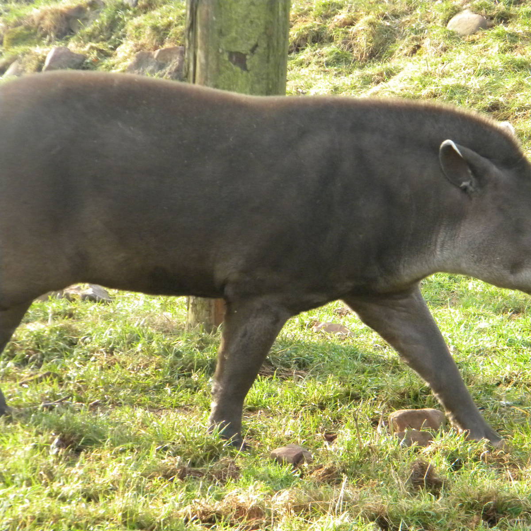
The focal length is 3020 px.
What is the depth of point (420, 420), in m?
7.520
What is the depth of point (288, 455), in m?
7.208
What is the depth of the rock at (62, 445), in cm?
733.0
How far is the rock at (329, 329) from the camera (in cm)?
897.0
